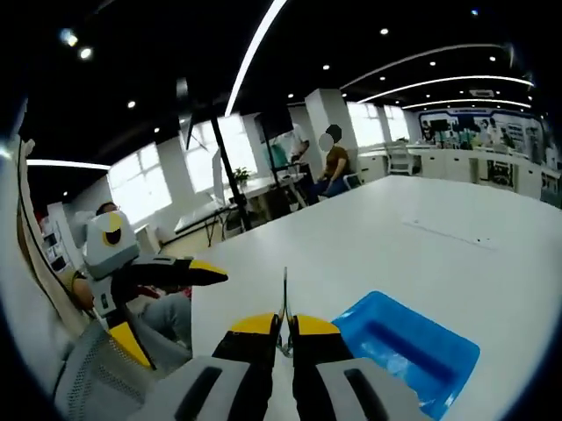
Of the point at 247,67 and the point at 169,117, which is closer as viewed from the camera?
the point at 247,67

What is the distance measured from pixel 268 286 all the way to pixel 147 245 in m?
3.587

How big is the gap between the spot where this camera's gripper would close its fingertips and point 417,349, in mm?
171

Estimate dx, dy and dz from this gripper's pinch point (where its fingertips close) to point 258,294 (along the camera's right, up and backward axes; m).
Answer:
(-0.053, -0.076, -0.218)

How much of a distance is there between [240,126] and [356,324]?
4468 millimetres

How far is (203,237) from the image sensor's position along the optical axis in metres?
3.291

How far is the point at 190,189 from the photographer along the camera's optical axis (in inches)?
145.72

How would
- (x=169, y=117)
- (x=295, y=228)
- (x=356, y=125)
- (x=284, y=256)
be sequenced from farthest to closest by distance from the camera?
(x=356, y=125), (x=169, y=117), (x=295, y=228), (x=284, y=256)

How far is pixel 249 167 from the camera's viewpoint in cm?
408.6

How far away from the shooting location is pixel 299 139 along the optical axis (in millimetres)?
2404

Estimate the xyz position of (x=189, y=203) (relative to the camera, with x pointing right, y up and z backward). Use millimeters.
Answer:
(-2095, 463, -3738)

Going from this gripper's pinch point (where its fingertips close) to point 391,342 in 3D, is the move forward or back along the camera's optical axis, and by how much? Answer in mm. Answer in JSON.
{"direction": "forward", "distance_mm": 38}

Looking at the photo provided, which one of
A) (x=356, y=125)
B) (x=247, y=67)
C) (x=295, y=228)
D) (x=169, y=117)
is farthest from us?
(x=356, y=125)

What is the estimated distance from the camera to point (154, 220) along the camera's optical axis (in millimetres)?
3484

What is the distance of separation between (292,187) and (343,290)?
1.999m

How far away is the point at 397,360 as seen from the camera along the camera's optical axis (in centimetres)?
13.9

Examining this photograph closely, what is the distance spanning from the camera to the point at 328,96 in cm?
314.0

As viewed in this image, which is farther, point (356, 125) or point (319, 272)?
point (356, 125)

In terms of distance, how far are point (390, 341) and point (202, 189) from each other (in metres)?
4.205

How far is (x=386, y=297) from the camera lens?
0.591ft

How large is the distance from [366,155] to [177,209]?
3.968 meters

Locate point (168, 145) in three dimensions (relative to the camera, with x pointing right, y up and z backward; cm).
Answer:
(-257.1, 175.8, -328.8)

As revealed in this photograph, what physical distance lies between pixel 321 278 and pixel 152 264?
11.25 inches

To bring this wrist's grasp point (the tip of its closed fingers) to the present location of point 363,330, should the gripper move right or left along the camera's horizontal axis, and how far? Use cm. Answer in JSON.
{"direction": "right", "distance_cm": 10.0}

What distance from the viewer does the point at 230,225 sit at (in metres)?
2.028

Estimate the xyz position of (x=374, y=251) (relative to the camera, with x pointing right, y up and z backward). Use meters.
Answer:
(0.197, -0.059, -0.364)
